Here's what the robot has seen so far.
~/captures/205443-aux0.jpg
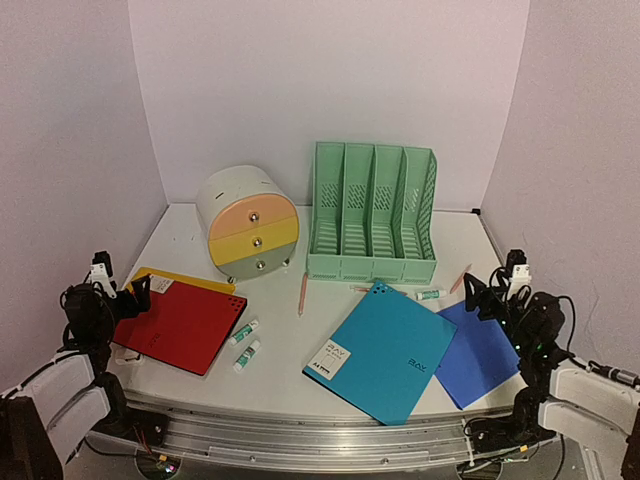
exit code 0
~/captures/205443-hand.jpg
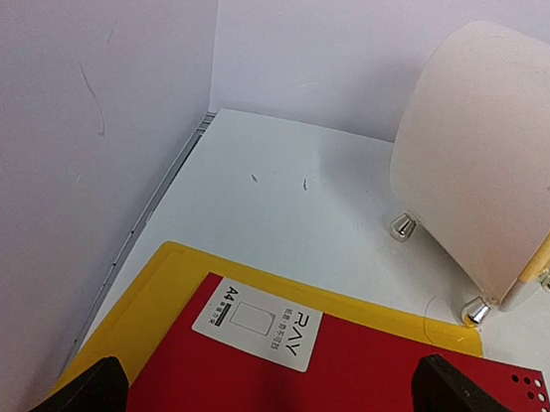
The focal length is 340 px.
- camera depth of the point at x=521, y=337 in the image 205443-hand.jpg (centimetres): 27.0
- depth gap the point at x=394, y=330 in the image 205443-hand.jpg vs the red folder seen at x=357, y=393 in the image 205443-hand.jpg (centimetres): 7.4
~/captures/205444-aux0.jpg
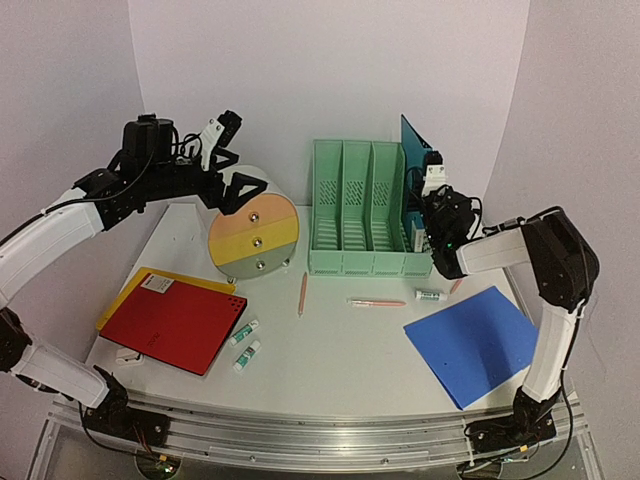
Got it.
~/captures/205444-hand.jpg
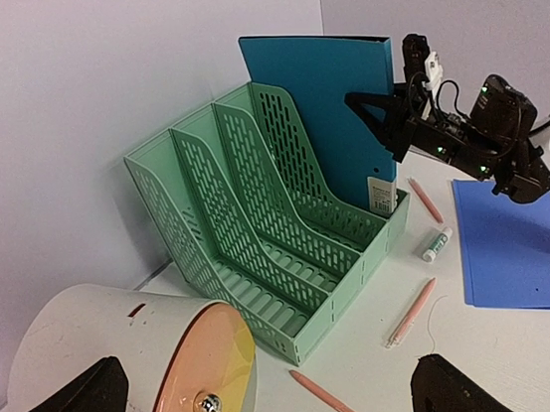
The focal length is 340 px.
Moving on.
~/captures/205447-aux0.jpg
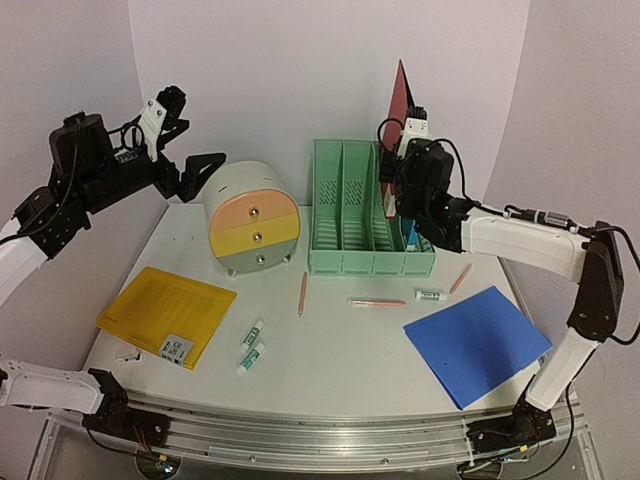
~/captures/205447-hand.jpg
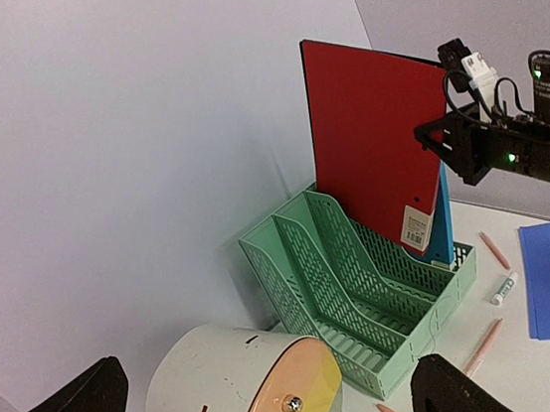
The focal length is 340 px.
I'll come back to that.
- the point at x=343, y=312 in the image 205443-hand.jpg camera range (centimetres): 27.6
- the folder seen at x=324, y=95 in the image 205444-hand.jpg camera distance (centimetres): 45.2
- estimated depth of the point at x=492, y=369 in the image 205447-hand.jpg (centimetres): 43.4
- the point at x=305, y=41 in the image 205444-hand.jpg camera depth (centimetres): 40.2
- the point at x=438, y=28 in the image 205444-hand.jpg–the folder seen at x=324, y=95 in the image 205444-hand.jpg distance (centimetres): 37.6
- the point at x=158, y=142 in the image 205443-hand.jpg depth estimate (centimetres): 36.2
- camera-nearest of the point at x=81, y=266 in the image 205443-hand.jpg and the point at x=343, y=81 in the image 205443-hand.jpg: point at x=81, y=266 in the image 205443-hand.jpg
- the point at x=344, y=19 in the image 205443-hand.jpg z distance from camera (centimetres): 46.9
